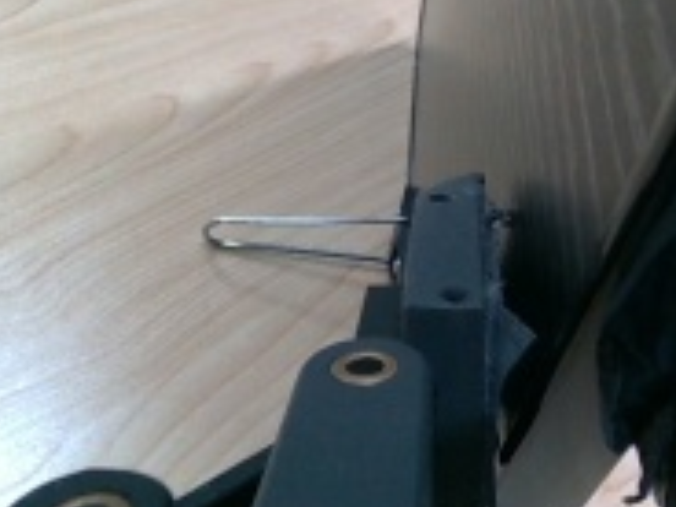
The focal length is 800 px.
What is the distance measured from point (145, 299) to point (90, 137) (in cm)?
6.7

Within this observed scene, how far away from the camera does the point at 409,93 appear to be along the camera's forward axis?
37.6 centimetres

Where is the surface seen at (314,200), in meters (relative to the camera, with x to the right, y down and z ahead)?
(-0.008, -0.021, 0.318)

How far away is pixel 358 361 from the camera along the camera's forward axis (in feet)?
0.27

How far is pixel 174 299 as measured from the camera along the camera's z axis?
27.4 centimetres

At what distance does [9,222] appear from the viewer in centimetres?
26.9

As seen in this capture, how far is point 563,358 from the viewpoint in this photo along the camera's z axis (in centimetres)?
8.1

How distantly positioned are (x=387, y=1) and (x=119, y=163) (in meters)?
0.18

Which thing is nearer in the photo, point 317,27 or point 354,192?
point 354,192

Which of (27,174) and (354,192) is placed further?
(354,192)

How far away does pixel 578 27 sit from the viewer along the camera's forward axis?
0.09 m

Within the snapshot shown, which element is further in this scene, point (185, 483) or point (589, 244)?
point (185, 483)

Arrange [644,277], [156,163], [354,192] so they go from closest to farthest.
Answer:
[644,277] < [156,163] < [354,192]

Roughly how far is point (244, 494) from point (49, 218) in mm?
216

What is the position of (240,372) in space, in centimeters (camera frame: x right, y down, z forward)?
(-3.0, 3.8, 26.7)

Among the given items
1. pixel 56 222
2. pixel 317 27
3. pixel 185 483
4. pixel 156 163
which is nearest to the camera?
pixel 185 483

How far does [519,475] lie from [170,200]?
0.708 ft

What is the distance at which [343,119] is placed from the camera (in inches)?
13.75

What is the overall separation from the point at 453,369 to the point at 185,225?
0.711 feet

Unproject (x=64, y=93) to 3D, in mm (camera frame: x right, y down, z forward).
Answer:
(-96, -58, 305)

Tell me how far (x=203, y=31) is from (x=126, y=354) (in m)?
0.15

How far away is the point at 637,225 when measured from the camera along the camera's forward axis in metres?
0.07

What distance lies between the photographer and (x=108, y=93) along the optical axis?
0.31m
